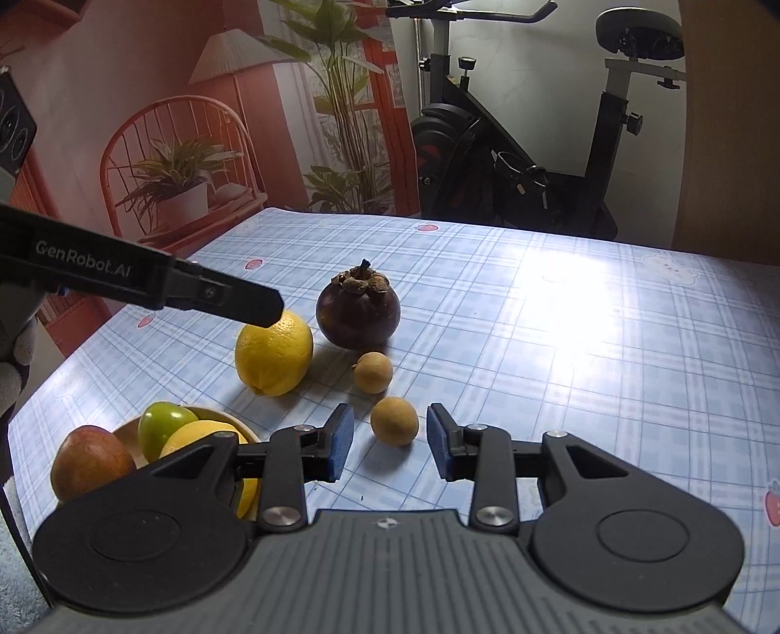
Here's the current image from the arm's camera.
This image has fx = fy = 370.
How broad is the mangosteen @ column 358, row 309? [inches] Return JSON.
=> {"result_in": 2.3}
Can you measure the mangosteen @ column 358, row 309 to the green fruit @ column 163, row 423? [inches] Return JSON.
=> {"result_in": 5.8}
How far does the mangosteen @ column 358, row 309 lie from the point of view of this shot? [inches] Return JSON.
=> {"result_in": 9.8}
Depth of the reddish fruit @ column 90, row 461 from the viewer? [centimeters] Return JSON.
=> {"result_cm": 15.3}
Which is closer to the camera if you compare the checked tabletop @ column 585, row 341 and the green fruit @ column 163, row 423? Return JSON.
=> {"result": "green fruit"}
